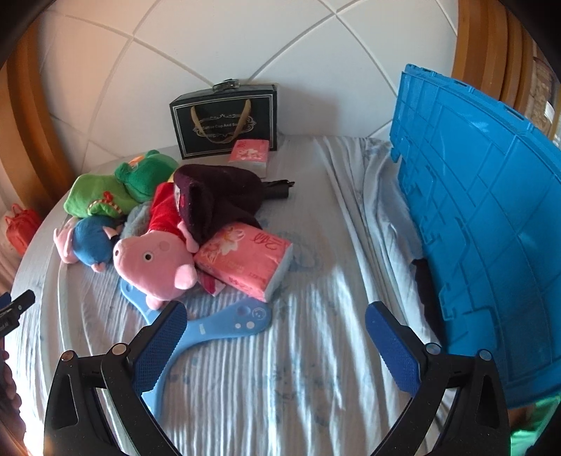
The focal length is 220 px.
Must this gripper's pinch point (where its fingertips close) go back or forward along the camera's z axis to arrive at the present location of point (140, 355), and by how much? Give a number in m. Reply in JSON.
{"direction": "back", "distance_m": 0.071}

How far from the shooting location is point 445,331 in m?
0.214

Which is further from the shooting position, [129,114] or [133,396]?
[129,114]

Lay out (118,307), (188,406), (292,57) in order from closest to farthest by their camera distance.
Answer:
1. (188,406)
2. (118,307)
3. (292,57)

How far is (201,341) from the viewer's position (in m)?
0.244

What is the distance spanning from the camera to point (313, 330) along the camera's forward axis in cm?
25.7

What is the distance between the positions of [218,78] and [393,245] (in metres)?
0.586

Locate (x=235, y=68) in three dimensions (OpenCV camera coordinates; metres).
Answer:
(-0.117, -0.453, 0.432)

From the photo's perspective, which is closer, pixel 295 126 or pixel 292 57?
pixel 292 57

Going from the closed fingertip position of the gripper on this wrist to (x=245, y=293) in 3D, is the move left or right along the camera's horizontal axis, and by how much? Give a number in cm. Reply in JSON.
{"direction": "left", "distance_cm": 4.9}

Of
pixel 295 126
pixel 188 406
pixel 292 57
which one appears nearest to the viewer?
pixel 188 406

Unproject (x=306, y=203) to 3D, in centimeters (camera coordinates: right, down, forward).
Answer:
(5.1, -6.7, 40.3)

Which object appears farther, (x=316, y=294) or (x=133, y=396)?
(x=316, y=294)

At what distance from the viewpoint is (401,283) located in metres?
0.283

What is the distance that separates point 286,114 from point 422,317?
1.945ft

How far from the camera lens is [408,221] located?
36.1 centimetres

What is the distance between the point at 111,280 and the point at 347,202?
0.472 metres

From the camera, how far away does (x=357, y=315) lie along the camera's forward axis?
0.264 metres

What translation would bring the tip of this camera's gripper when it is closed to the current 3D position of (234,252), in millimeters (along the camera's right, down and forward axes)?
(-59, -19, 145)

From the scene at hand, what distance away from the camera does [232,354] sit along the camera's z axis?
0.804 feet

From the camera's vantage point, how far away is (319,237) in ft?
1.145

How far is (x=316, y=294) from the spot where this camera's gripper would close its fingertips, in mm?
170

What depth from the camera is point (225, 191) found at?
311 millimetres

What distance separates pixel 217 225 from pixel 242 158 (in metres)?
0.203

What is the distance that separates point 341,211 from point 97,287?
0.485 meters

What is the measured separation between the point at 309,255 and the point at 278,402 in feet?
0.705

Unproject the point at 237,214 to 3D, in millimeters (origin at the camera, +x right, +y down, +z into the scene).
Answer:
(-60, -35, 303)
